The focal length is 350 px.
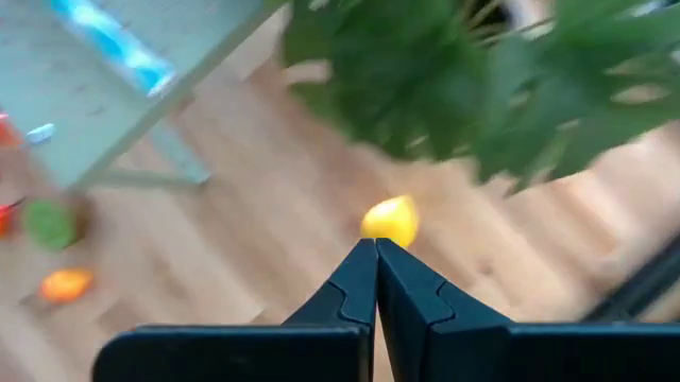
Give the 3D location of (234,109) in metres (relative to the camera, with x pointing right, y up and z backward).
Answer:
(-0.106, 0.077, -0.324)

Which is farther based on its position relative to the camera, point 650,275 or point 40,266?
point 40,266

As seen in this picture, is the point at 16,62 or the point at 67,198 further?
the point at 67,198

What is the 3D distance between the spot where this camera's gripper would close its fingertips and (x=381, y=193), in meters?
0.211

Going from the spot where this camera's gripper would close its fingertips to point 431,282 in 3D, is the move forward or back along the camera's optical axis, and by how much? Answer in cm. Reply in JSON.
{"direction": "back", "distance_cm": 3.6}

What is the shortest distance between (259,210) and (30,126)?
17.7 centimetres

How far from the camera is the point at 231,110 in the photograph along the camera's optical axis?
32.4 centimetres

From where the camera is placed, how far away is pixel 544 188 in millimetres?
310

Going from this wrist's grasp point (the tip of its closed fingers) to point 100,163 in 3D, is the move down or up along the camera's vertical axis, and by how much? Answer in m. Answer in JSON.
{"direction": "up", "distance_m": 0.033}

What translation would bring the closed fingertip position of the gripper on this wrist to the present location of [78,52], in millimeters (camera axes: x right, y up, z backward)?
(-148, 90, -64)

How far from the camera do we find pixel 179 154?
32.6 centimetres

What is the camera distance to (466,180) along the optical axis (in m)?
0.314

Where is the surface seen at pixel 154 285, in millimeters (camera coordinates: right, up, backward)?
(-184, -91, -327)

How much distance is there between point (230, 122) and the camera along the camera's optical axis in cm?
32.4

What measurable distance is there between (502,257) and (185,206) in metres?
0.300

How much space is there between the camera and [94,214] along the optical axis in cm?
32.9

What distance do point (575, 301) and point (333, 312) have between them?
1.095ft

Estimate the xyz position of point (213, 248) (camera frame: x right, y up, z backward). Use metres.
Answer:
(-0.127, -0.054, -0.324)

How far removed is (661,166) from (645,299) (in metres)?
0.120

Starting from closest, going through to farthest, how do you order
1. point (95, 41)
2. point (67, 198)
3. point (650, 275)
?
1. point (95, 41)
2. point (650, 275)
3. point (67, 198)

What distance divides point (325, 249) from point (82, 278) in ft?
0.750

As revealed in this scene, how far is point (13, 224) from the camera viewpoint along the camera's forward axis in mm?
331

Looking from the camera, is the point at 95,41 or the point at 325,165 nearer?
the point at 95,41

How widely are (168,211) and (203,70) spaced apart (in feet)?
0.642

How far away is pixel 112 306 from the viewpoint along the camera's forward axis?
12.90 inches

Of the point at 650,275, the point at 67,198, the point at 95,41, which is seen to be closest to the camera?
the point at 95,41

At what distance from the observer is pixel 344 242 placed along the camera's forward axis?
31.9 cm
